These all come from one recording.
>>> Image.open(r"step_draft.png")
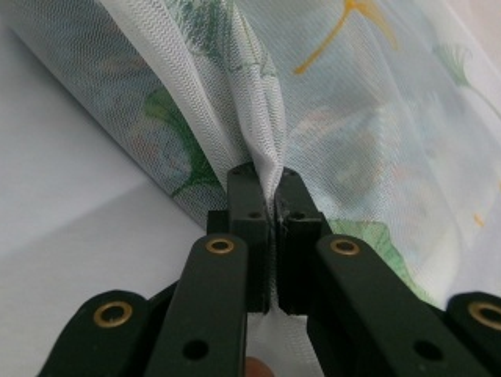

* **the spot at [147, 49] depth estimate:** 0.088 m
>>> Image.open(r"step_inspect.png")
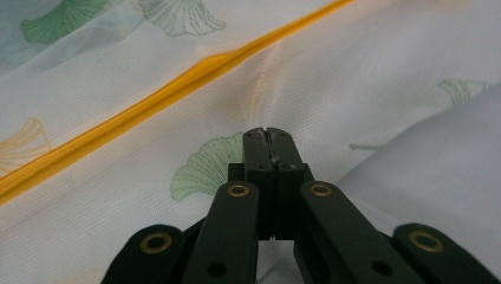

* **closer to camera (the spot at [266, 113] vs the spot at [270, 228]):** The spot at [270, 228]
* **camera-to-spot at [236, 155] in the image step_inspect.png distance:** 0.114 m
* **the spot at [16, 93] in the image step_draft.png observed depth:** 0.120 m
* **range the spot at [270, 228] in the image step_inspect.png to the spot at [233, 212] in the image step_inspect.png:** 0.024 m
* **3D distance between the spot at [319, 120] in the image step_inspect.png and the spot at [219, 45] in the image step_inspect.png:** 0.066 m
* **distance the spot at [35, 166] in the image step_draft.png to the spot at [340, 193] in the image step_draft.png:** 0.124 m
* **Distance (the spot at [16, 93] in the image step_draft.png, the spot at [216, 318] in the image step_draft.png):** 0.120 m
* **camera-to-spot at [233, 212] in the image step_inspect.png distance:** 0.062 m
